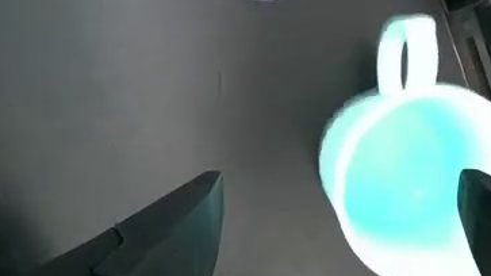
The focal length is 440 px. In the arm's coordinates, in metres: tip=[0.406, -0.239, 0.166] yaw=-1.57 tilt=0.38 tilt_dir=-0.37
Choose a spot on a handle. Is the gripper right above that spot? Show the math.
Handle: pixel (410, 30)
Spot straight below the gripper: (283, 148)
Gap right in the image ≈ 0.051 m
Gap up in the image ≈ 0.059 m
Image right, in the arm's axes = (cos(yaw), sin(yaw)) = (cos(-1.57), sin(-1.57)) = (0.001, -1.000)
Image up, in the arm's axes = (-sin(yaw), cos(yaw)) = (1.000, 0.001)
Move = gap right * image right + gap up * image up = 0.051 * (0.001, -1.000) + 0.059 * (1.000, 0.001) = (0.059, -0.051) m
Goal = tip + move = (0.406, -0.239) + (0.059, -0.051) = (0.465, -0.290) m
Distance to move = sqrt(0.059^2 + (-0.051)^2) = 0.078 m
Lined up (within 0.02 m)? 0.078 >= 0.02, so no
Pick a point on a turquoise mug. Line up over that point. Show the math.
Turquoise mug: pixel (415, 131)
Spot straight below the gripper: (283, 148)
Gap right in the image ≈ 0.083 m
Gap up in the image ≈ 0.010 m
Image right, in the arm's axes = (cos(yaw), sin(yaw)) = (cos(-1.57), sin(-1.57)) = (0.001, -1.000)
Image up, in the arm's axes = (-sin(yaw), cos(yaw)) = (1.000, 0.001)
Move = gap right * image right + gap up * image up = 0.083 * (0.001, -1.000) + 0.010 * (1.000, 0.001) = (0.010, -0.083) m
Goal = tip + move = (0.406, -0.239) + (0.010, -0.083) = (0.416, -0.322) m
Distance to move = sqrt(0.010^2 + (-0.083)^2) = 0.084 m
Lined up before the move (within 0.02 m)? 0.084 >= 0.02, so no
